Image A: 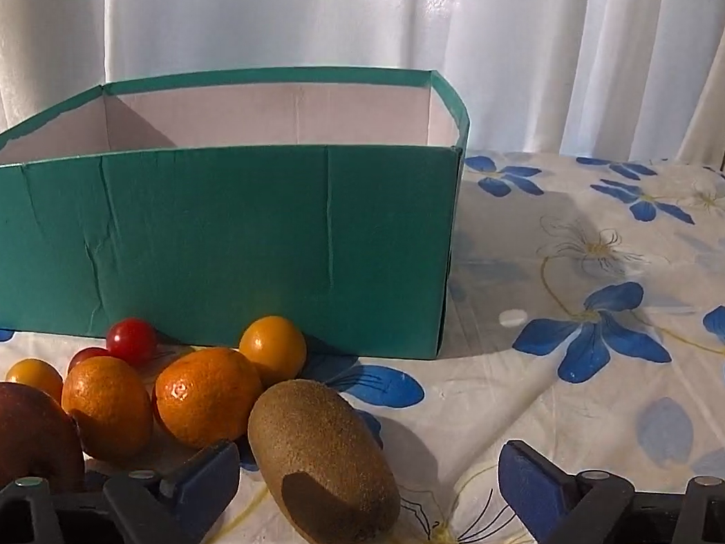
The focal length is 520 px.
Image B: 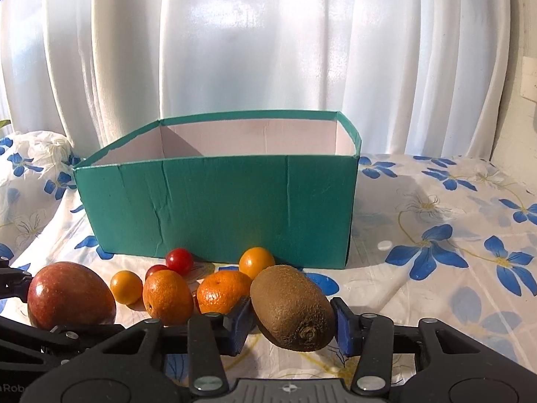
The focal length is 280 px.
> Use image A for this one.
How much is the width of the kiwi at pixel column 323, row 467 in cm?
4.1 centimetres.
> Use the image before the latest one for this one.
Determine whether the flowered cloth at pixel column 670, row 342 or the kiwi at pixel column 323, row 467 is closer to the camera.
The kiwi.
